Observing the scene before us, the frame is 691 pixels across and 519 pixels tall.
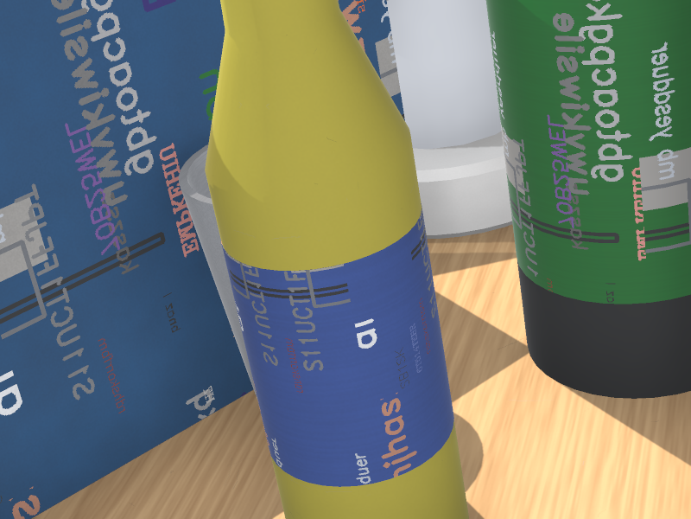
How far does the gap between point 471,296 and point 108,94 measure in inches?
7.51

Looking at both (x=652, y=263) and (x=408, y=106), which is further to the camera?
(x=408, y=106)

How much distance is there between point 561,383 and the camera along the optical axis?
51.5 cm

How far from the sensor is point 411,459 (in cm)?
41.6

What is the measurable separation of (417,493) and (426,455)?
1.3 centimetres

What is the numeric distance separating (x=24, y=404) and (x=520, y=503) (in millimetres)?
174

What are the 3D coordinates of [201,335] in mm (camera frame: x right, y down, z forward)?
(-54, 29, 521)

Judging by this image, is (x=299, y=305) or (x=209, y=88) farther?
(x=209, y=88)

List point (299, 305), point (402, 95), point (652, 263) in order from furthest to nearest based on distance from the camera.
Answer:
1. point (402, 95)
2. point (652, 263)
3. point (299, 305)

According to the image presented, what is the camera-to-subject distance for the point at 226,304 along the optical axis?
482 mm

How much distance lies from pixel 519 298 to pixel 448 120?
3.96 inches

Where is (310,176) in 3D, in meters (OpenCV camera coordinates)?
(-0.009, -0.022, 0.369)

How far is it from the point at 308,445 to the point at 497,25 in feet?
0.51

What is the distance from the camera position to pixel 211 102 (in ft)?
1.62

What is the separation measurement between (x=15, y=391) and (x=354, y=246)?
6.25 inches

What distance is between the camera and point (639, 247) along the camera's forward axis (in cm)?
47.0

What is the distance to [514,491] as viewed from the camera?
18.27 inches

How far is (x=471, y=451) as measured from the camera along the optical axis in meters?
0.49

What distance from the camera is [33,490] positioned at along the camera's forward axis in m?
0.49

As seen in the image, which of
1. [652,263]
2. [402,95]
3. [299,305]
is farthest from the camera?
[402,95]

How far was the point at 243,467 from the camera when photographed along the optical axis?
50.2 cm

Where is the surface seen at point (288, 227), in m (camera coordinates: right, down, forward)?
(-0.015, -0.009, 0.375)

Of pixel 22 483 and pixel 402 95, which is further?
pixel 402 95
